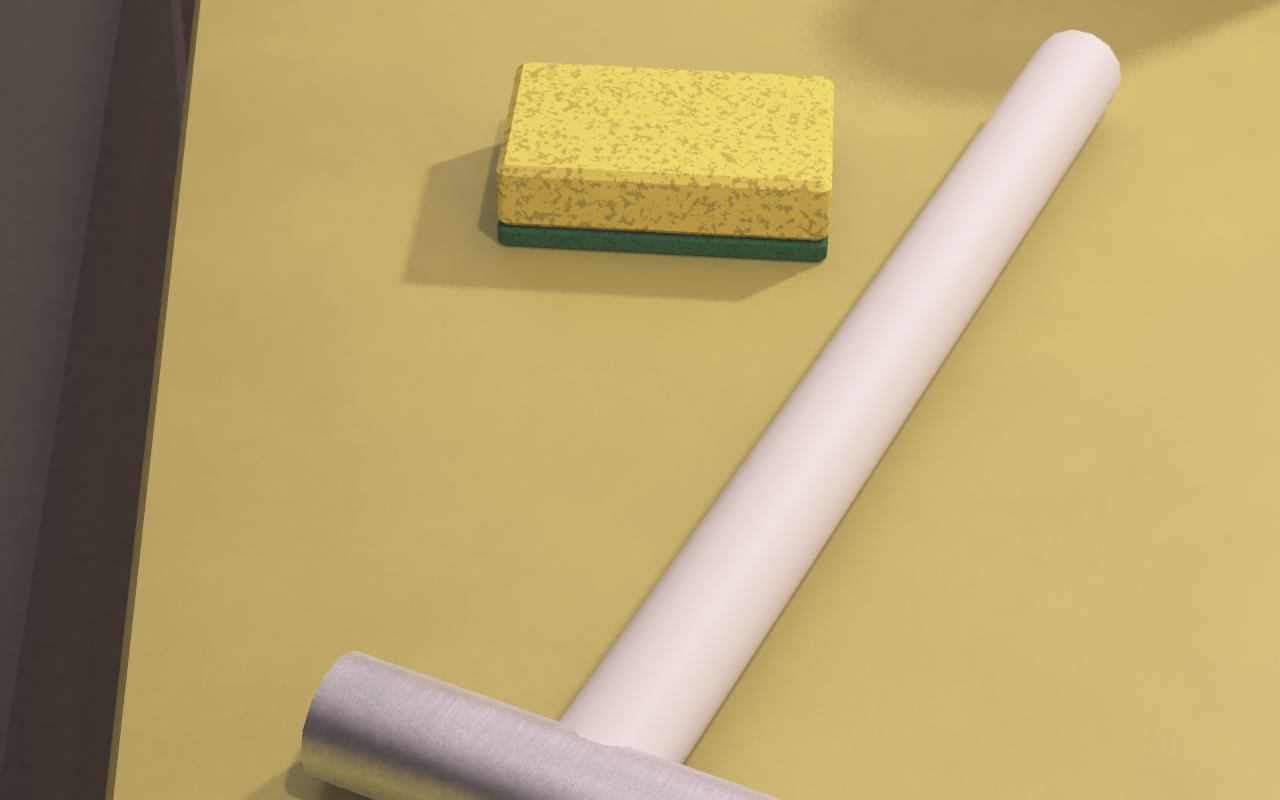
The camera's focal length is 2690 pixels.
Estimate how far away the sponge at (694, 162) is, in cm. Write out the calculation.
True size ≈ 8.5 cm
Opposite edges: (500, 153), (831, 169)
Size in pixels = √((831 - 500)² + (169 - 153)²) = 331 px
Distance = focal length · true size / size in pixels = 2690 · 8.5 / 331 = 69.1 cm
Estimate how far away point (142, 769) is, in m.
0.547
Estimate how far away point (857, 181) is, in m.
0.726
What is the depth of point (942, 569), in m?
0.600
